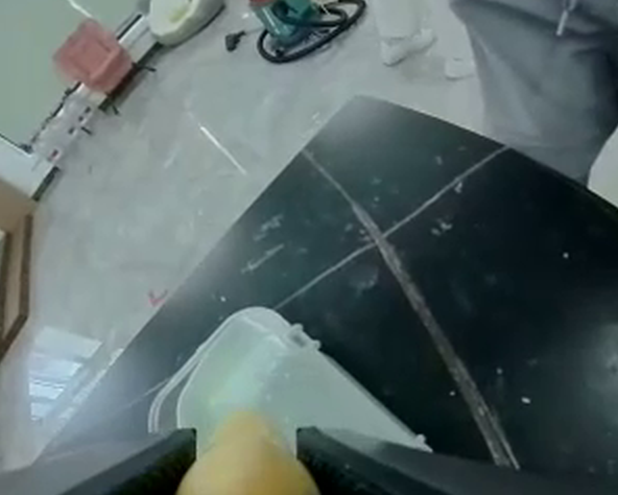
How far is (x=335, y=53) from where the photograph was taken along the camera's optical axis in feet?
5.391

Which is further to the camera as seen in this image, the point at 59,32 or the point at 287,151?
the point at 59,32

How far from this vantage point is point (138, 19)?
9.433 ft

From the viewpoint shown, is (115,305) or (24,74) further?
(24,74)

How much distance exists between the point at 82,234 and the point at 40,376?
1089 mm

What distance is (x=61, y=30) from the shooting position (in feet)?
7.903

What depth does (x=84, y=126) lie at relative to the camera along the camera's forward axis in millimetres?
2888

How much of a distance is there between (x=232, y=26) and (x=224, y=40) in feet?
0.756

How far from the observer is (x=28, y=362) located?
5.242 ft

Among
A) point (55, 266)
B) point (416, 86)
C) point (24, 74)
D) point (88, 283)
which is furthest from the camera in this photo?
point (24, 74)

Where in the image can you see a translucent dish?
[239, 364]

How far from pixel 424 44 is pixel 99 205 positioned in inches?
90.71

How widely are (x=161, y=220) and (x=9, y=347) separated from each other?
6.433 feet

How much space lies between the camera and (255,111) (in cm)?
169.7

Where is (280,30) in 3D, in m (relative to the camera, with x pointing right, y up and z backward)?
(-0.118, 1.323, -1.745)

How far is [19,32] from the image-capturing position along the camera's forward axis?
2.115 m

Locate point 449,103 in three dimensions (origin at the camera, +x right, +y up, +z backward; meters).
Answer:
(0.558, 0.556, -1.181)

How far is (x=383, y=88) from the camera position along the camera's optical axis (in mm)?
1370
